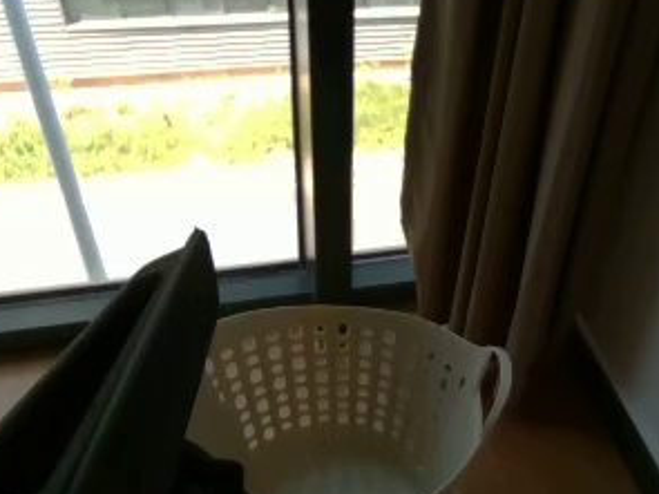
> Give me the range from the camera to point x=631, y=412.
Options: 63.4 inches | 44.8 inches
44.8 inches
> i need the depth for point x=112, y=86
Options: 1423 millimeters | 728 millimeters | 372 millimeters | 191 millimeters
1423 millimeters
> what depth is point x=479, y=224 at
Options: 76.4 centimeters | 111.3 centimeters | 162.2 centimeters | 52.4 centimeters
111.3 centimeters
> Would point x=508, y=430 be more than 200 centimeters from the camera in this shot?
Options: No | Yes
No
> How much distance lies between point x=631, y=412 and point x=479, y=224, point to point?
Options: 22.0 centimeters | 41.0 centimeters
41.0 centimeters
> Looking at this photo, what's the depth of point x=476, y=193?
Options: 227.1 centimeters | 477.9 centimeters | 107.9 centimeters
107.9 centimeters
